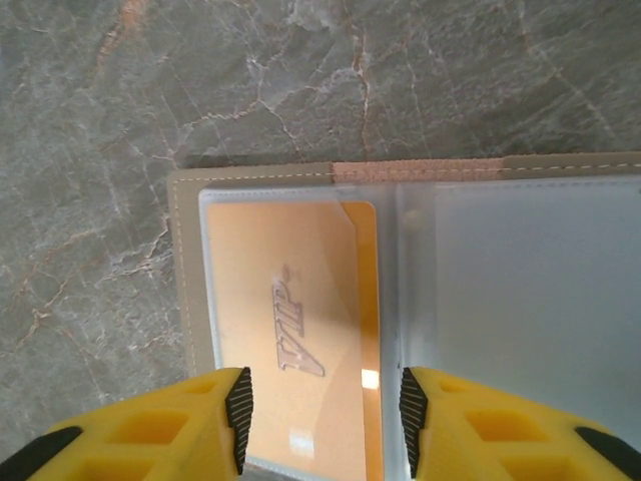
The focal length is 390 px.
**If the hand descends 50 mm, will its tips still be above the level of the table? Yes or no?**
no

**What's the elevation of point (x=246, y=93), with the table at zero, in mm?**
0 mm

